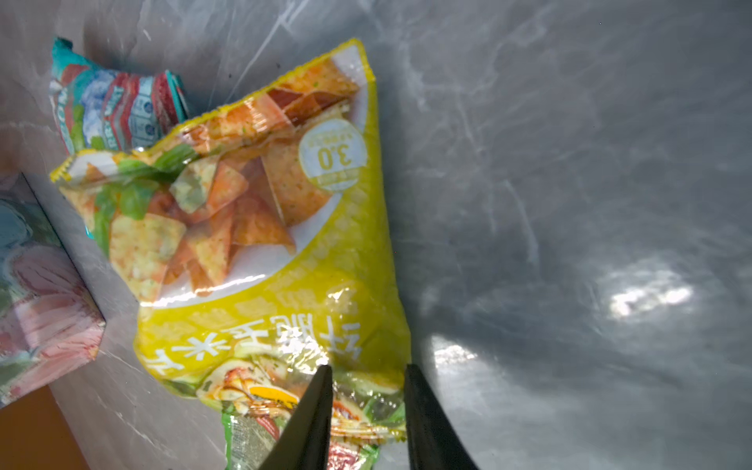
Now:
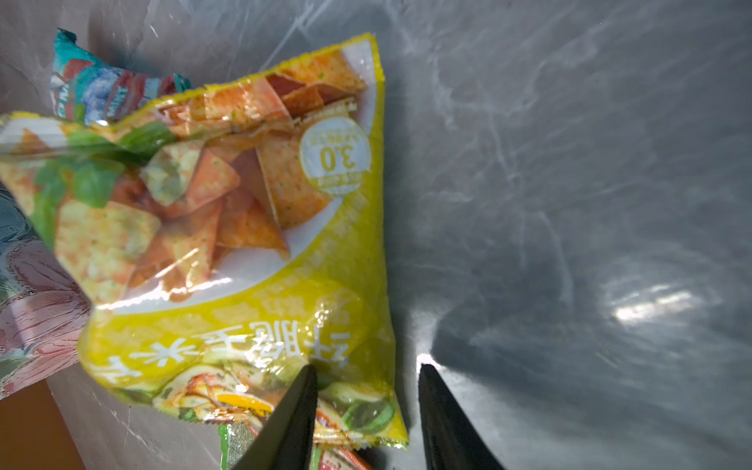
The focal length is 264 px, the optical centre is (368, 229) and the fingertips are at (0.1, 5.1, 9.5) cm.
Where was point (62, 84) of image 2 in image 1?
[61, 88]
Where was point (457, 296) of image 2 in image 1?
[437, 266]
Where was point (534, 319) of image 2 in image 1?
[506, 281]
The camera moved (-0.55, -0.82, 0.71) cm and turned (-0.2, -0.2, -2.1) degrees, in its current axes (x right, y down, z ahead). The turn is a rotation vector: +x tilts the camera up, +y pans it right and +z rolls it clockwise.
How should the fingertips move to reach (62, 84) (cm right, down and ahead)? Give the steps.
Match in image 1: (61, 88)
Lens distortion: small
Corrected for the turn = (61, 88) rotated by (0.2, 0.2, 2.1) degrees = (68, 76)
Disparity in y = 76 − 84 = -8 px, too small to triangulate
Estimated depth ≈ 14.7 cm
Right of the camera ≈ -17.1 cm
Down from the camera ≈ -7.6 cm
From the fingertips = (right, down, depth) − fingertips = (-17.1, -7.6, 14.7) − (0.1, 5.1, 9.5) = (-17.2, -12.7, 5.2) cm
Between the fingers? no
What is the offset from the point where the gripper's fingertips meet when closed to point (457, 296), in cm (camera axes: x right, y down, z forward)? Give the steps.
Match in image 1: (437, 266)
Lens distortion: small
Corrected for the turn = (437, 266) rotated by (0.2, 0.2, 2.1) degrees = (437, 268)
Disparity in y = 268 − 296 = -28 px
Pixels from centre = 268 − 229 = 39 px
Depth = (focal length × move down − pixels from centre × move ahead) ÷ disparity = (264 × (-0.82) − 39 × 0.71) ÷ (-28) = (-216.48 − 27.69) ÷ (-28) = -244.17 ÷ (-28) = 8.7 cm
Right of the camera = (x − centre x) × depth ÷ focal length = (457 − 368) × 8.7 ÷ 264 = 2.9 cm
Down from the camera = (y − centre y) × depth ÷ focal length = (296 − 229) × 8.7 ÷ 264 = 2.2 cm
From the fingertips = (right, down, depth) − fingertips = (2.9, 2.2, 8.7) − (0.1, 5.1, 9.5) = (2.8, -2.9, -0.8) cm
Between the fingers? no
